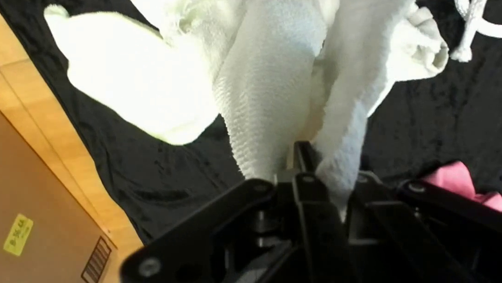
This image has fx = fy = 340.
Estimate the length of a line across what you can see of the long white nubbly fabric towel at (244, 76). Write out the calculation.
Real size ≈ 41.8 cm
Opposite edges: (69, 76), (433, 76)
Size in the image = 433 - 69 = 364 px
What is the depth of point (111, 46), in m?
0.38
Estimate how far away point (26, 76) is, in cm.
44.6
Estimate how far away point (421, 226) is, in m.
0.09
